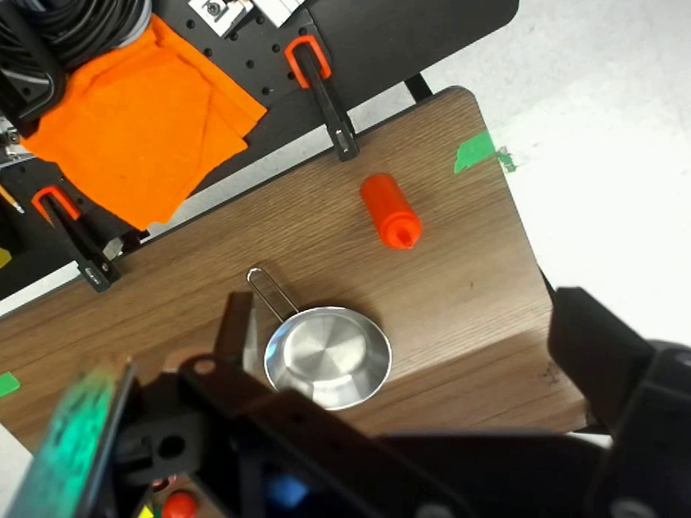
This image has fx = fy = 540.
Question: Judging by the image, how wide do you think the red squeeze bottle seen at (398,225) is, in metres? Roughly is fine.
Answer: Looks like 0.03 metres.

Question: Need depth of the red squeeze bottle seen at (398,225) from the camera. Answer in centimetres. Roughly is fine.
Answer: Around 44 centimetres.

